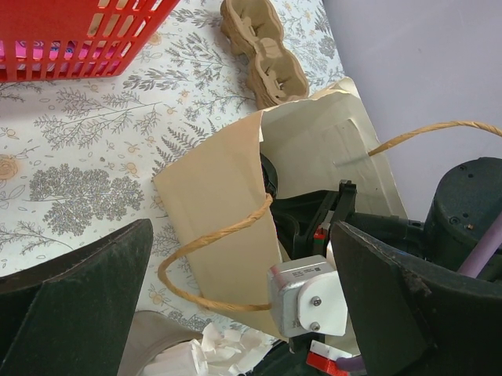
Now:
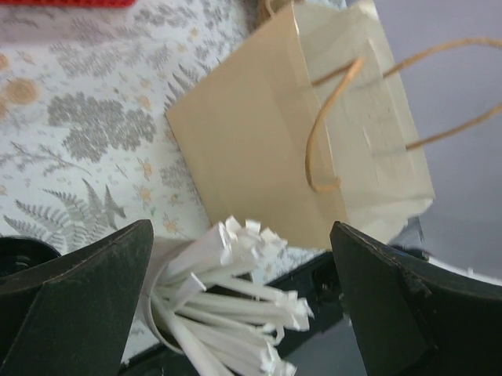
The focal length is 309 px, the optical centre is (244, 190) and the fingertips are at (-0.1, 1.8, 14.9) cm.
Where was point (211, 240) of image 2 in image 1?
[184, 360]
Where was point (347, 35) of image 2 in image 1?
[330, 111]
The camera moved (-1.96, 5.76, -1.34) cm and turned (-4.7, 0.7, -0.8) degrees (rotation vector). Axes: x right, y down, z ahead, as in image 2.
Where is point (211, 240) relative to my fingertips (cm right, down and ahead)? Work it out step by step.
In image 1: (184, 360)
Lens distortion: small
Without the rotation = (184, 360) rotated by (4.7, -0.7, 0.8) degrees = (180, 328)
Disparity in y = 328 - 240 = 88 px
Pixels from centre = 328 - 190 = 138 px
Depth = (focal length * move down - pixels from centre * move ahead) / disparity = (309 * 5.76 - 138 * (-1.34)) / 88 = (1779.84 - (-184.92)) / 88 = 1964.76 / 88 = 22.3 cm
Right of the camera = (x - centre x) * depth / focal length = (211 - 244) * 22.3 / 309 = -2.4 cm
Down from the camera = (y - centre y) * depth / focal length = (240 - 190) * 22.3 / 309 = 3.6 cm
Offset = (right, down, depth) - fingertips = (-2.4, 3.6, 22.3) - (-0.1, 1.8, 14.9) = (-2.3, 1.8, 7.4) cm
Between the fingers? no
